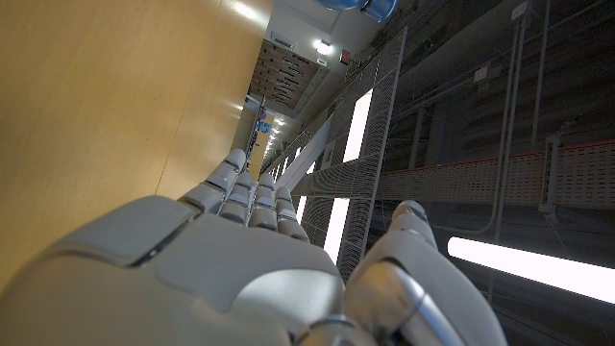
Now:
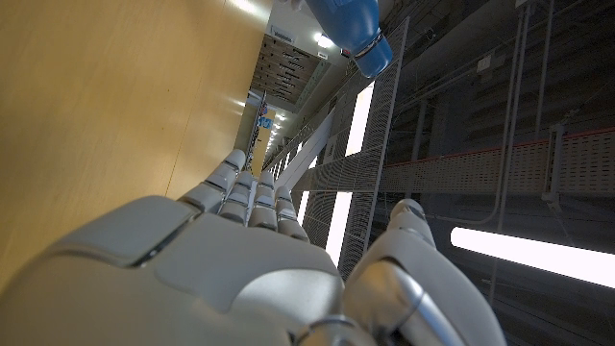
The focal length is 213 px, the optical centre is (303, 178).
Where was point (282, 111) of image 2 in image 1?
[281, 115]
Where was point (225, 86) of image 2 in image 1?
[220, 93]
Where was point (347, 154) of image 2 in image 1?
[345, 160]
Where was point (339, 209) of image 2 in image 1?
[336, 215]
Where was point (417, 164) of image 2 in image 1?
[414, 172]
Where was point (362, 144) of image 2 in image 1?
[360, 150]
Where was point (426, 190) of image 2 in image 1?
[423, 198]
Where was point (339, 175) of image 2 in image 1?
[337, 180]
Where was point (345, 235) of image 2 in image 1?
[342, 242]
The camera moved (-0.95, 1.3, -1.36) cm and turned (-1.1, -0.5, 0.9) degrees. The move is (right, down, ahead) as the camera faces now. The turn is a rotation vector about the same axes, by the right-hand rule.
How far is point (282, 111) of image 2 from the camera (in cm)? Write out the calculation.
Match in image 1: (281, 115)
Lens distortion: small
Corrected for the turn = (281, 115) rotated by (1.1, 0.5, -0.9) degrees = (282, 111)
Parallax in x = 282 - 282 = 0 px, too small to triangulate
Depth by eye ≈ 513.0 cm
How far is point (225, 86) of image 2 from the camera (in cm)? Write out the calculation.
Match in image 1: (220, 93)
Lens distortion: small, but non-square pixels can throw off triangulation
Depth by eye ≈ 64.7 cm
